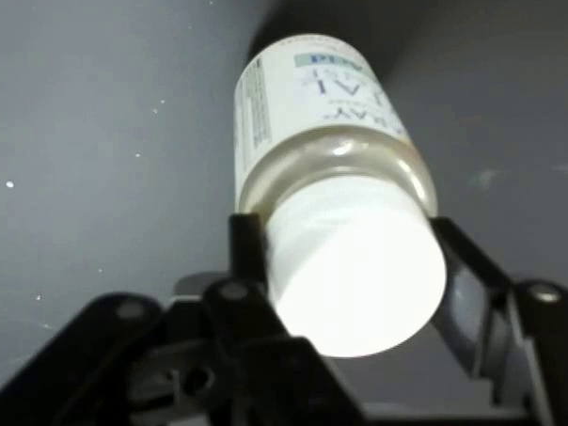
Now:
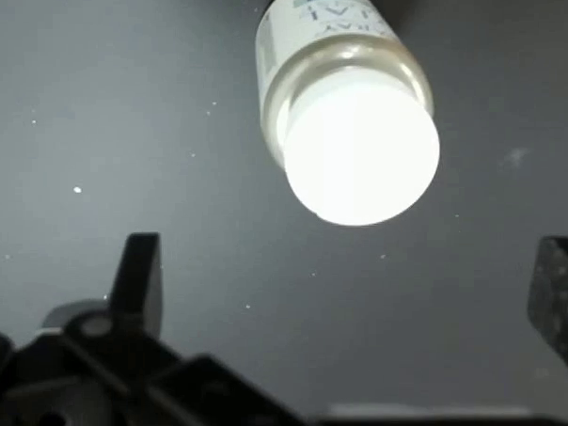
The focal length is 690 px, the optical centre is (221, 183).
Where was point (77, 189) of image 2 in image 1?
[10, 183]
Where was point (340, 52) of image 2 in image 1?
moved
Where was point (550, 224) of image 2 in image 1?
[516, 250]
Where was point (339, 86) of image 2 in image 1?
moved
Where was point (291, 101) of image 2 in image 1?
moved
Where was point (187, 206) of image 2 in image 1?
[130, 209]
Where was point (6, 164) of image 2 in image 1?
out of view
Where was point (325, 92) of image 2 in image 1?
moved
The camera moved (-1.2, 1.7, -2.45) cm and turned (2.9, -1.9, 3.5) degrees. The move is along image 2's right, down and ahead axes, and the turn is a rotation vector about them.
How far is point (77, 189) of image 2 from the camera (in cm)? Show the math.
Same point in image 1: (10, 183)
Lens distortion: small
Corrected for the turn = (10, 183) rotated by (-2.9, 1.9, -3.5) degrees = (36, 230)
Parallax in x = 36 − 77 = -41 px
Pixels from centre = 36 − 221 = -185 px
Depth = (focal length × move right − pixels from centre × move ahead) / parallax = (690 × (-1.2) − (-185) × (-2.45)) / (-41) = (-828 − 453.25) / (-41) = -1281.25 / (-41) = 31.2 cm
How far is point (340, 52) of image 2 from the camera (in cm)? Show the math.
Same point in image 1: it moved, so can't triangulate
Estimated depth ≈ 19.9 cm
